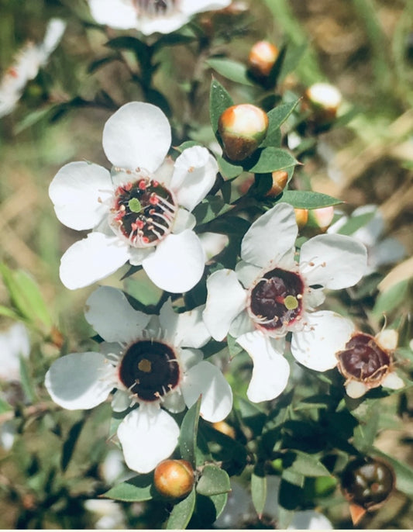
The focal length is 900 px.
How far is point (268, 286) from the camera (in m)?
0.093
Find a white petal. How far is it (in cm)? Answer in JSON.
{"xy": [265, 367], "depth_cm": 9.0}
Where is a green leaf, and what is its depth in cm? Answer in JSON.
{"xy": [190, 433], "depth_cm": 8.7}
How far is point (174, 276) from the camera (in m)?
0.087
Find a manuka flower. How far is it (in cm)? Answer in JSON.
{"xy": [282, 298], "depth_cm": 9.4}
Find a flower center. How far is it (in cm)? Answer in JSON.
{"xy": [143, 212], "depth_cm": 9.5}
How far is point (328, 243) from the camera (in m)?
0.090
